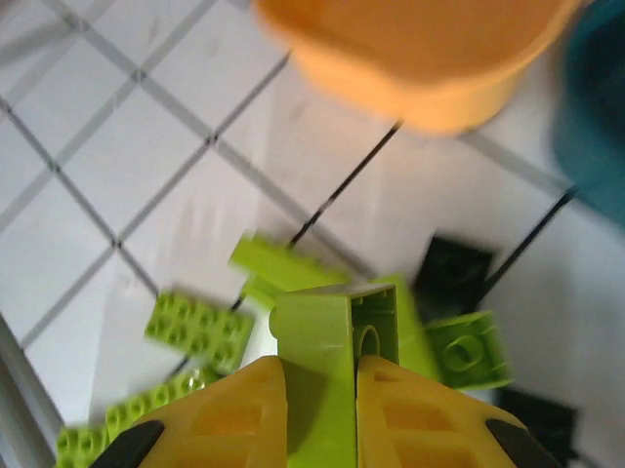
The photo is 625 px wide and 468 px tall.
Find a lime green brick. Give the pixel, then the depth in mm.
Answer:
(314, 327), 83 mm

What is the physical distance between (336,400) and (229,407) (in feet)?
0.074

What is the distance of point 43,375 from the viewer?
0.256 metres

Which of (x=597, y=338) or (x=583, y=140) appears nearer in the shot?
(x=583, y=140)

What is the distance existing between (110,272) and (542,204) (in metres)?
0.272

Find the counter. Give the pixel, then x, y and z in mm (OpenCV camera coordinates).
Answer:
[118,166], at (-146, -54, 289)

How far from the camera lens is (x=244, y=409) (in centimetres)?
7.1

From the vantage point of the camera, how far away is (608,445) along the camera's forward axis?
17.0 cm

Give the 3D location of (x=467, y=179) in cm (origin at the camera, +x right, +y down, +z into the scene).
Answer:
(8.8, -3.3, 21.8)

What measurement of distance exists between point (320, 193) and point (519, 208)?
0.112m

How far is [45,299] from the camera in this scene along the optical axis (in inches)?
10.75

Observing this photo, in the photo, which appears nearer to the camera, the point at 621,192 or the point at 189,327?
the point at 621,192

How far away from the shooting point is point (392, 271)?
21.6 cm

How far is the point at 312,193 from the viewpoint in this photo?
0.242m

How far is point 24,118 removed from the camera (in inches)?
13.07

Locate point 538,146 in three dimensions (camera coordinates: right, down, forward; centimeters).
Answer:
(12.6, -5.1, 21.3)

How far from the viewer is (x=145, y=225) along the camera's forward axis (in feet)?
0.879

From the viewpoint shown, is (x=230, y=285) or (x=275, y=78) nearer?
(x=230, y=285)

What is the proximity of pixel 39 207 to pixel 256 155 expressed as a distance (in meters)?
0.183
